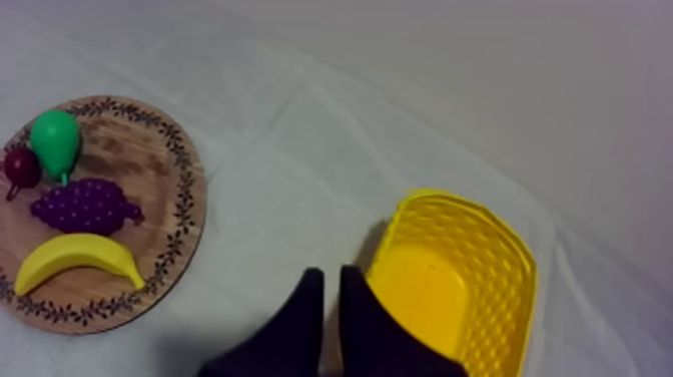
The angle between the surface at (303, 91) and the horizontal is 0°.
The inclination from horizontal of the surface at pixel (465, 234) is 84°.
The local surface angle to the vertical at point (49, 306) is 82°.
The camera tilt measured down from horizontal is 57°.
